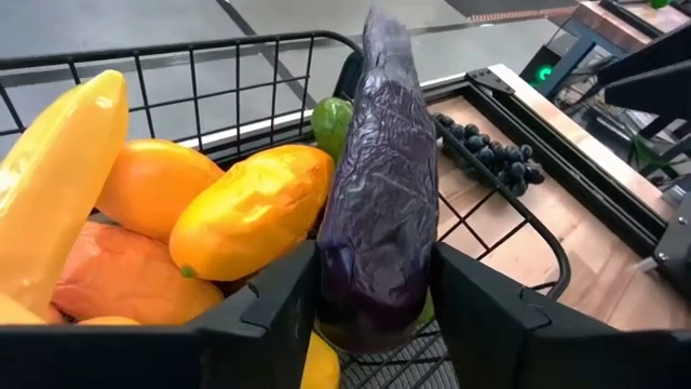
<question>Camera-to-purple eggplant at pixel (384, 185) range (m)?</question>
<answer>0.10 m, roughly.</answer>
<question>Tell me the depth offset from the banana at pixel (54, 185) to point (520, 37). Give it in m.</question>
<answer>2.97 m.</answer>
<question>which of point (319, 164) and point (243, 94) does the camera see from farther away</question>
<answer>Point (243, 94).</answer>
